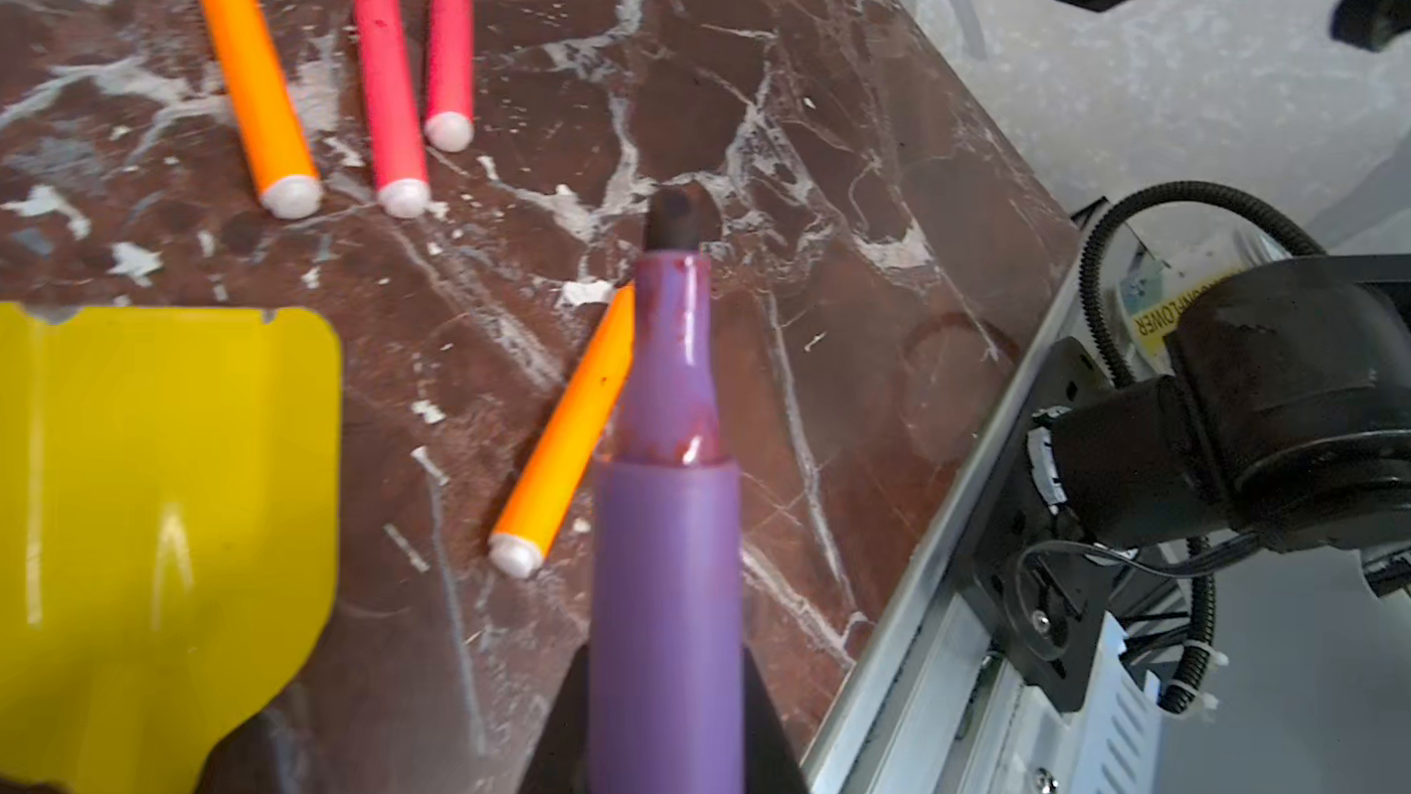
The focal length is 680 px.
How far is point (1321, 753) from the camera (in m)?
0.36
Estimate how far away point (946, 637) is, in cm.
26.2
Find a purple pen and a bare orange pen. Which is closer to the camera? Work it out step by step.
Purple pen: at (667, 609), depth ≈ 6.3 cm
Bare orange pen: at (238, 30), depth ≈ 20.6 cm
Compare the depths: 6.3 < 20.6
Closer: purple pen
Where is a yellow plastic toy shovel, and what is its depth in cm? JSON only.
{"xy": [131, 441], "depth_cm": 14.5}
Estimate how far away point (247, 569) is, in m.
0.15
